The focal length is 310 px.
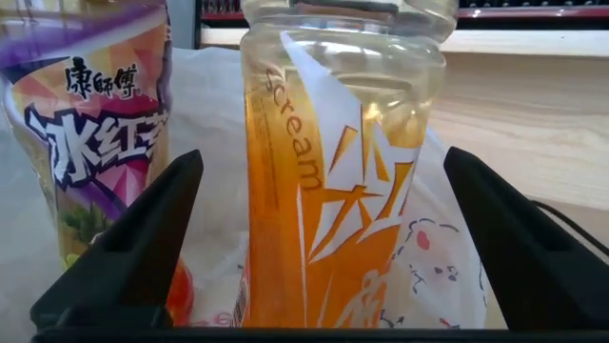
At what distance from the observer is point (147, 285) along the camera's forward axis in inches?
3.01

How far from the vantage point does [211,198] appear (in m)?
0.269

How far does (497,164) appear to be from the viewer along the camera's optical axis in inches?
15.42

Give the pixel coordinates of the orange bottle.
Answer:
[343,191]

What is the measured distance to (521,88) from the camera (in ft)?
1.162

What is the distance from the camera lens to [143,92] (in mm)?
124

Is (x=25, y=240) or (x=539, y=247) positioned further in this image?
(x=25, y=240)

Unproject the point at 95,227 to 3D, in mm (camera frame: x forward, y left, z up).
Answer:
(130, 88, -23)

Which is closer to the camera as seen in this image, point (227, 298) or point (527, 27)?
point (227, 298)

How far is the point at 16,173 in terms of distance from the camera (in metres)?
0.194

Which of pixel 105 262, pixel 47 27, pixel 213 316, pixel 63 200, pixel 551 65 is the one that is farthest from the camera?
pixel 551 65

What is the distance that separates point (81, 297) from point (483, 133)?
1.413 ft

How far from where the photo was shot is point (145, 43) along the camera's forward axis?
11.8 cm

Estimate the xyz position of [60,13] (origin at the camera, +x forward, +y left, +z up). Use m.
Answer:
(0.101, 0.080, 0.052)

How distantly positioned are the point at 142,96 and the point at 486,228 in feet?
0.438

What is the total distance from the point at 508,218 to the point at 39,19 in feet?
0.515

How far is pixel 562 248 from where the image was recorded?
0.077 m

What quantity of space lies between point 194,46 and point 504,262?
40.8cm
